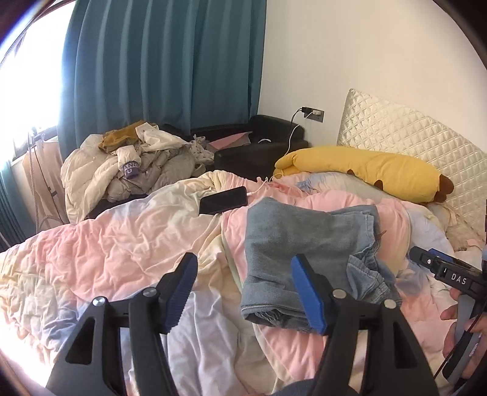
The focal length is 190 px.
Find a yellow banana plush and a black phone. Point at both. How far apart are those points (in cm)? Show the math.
Yellow banana plush: pixel (365, 174), depth ~ 63.8 cm
Black phone: pixel (224, 201), depth ~ 54.1 cm
Offset in the image plane ~ 57.2 cm
Depth offset = 63.8 - 54.1 = 9.7 cm
Straight-line distance = sqrt(offset in the image plane**2 + depth offset**2) = sqrt(57.2**2 + 9.7**2) = 58.0 cm
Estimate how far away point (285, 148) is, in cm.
108.5
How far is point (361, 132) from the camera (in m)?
0.79
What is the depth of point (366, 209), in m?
0.37
